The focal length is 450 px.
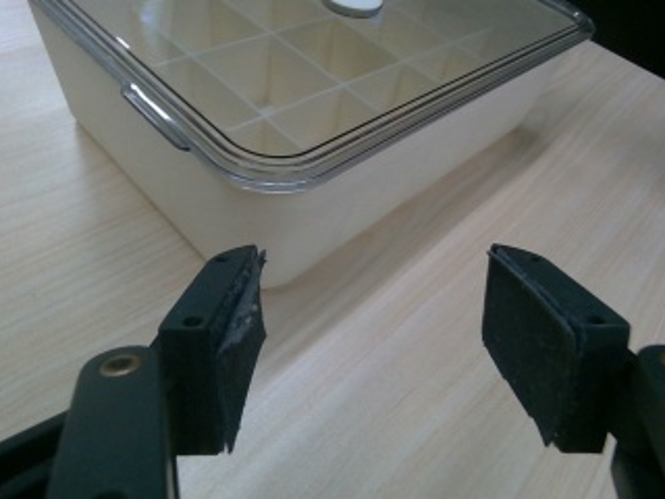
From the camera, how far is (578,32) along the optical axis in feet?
0.923

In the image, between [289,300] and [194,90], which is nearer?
[289,300]

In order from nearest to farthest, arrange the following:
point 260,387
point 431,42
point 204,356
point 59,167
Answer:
point 204,356 → point 260,387 → point 59,167 → point 431,42

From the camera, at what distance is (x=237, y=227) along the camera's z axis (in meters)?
0.176

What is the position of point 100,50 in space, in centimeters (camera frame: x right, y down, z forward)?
(-9.2, -7.9, 17.6)

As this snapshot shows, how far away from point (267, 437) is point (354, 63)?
245 millimetres

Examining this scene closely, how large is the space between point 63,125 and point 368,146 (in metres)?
0.196

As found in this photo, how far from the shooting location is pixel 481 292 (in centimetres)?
24.3

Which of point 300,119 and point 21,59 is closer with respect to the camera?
point 300,119

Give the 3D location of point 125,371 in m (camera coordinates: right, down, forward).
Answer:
(-0.030, 0.018, 0.066)

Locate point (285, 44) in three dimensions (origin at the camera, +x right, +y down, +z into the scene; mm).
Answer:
(-28, -123, 269)

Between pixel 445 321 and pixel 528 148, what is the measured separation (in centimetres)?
18.4

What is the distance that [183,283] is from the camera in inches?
8.29

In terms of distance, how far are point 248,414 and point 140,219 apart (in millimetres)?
115

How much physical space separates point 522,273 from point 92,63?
0.197 metres

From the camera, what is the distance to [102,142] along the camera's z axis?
0.800 feet

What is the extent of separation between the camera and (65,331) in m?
0.186

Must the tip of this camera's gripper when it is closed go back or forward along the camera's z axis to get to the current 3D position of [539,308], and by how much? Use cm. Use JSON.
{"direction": "back", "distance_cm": 3.3}

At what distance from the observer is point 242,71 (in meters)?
0.275

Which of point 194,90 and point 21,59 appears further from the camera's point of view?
point 21,59

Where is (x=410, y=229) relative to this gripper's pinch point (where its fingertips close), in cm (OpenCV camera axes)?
(3.5, -1.8, 14.9)

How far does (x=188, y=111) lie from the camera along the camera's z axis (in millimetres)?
157

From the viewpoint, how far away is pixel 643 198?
330 mm

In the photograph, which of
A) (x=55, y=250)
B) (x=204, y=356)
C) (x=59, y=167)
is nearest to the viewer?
(x=204, y=356)

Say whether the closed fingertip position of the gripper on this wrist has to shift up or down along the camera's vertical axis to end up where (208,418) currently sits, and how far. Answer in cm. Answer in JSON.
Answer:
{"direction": "down", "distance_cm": 2.1}

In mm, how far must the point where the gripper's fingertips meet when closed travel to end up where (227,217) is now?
83

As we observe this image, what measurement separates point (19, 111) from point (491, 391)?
301 mm
